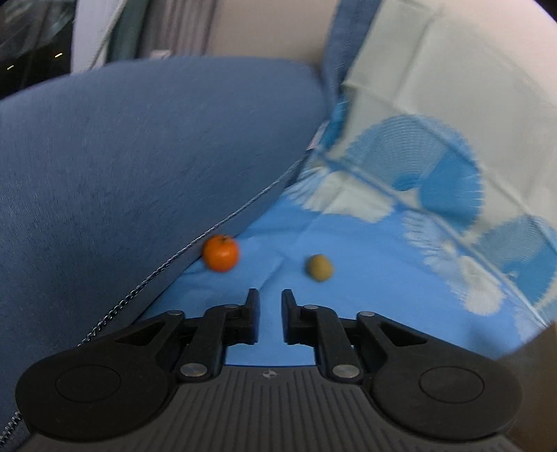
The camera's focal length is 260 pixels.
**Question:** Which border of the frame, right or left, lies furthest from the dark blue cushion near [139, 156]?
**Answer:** right

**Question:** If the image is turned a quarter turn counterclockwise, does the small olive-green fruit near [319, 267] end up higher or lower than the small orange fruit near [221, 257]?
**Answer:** higher

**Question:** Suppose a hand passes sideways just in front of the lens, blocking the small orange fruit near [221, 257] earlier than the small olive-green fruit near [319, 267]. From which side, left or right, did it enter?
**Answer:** left

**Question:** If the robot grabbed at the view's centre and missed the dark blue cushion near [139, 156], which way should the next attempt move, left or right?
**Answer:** left

